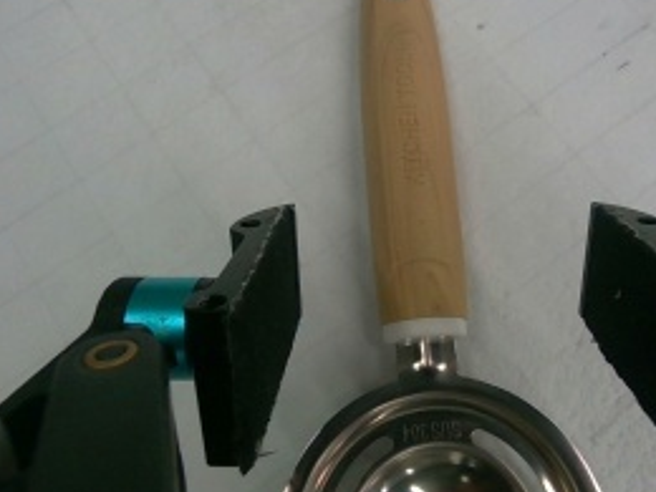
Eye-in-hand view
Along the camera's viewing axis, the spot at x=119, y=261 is 15.5 cm out.
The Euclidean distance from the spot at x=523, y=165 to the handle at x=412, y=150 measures 3.7 cm.
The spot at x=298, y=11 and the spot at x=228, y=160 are 5.3 cm apart.
